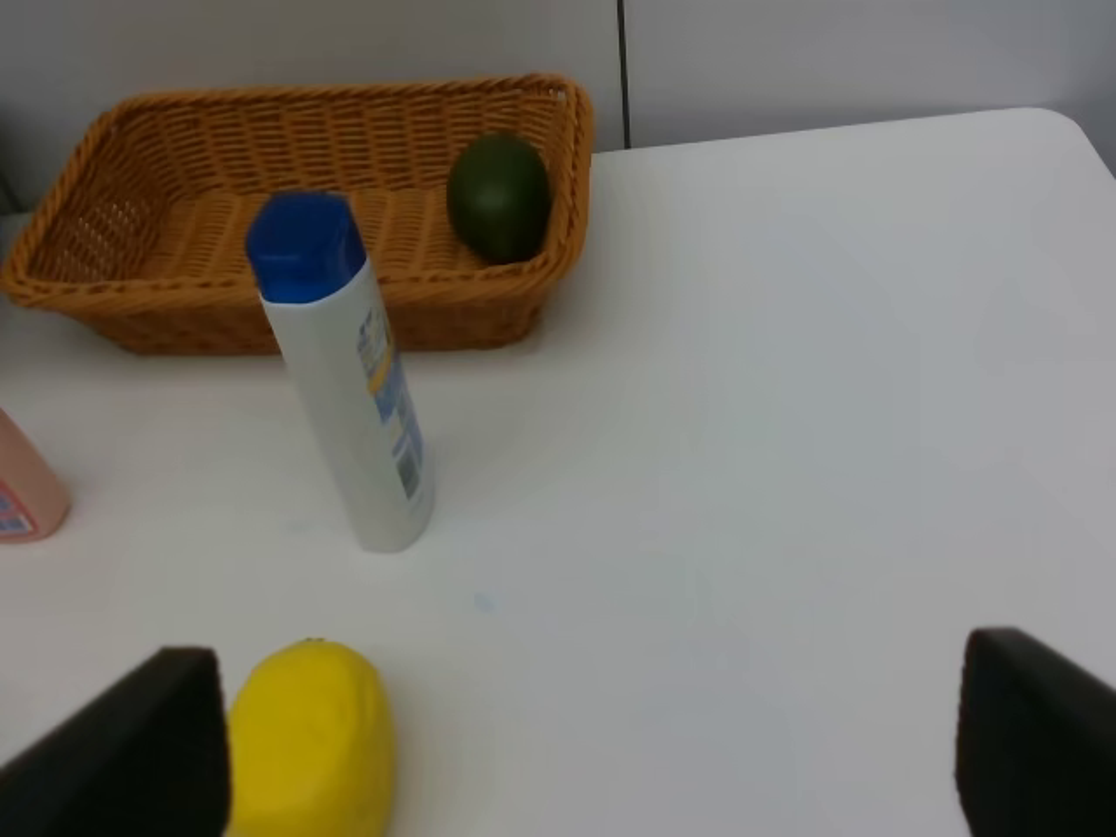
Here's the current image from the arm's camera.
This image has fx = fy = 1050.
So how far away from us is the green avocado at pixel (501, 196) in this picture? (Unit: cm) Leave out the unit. 55.8
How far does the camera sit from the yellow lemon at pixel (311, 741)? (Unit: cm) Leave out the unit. 35.6
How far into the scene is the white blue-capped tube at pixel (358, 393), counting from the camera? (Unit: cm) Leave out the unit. 39.9
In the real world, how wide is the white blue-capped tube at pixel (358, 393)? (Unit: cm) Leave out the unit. 4.1
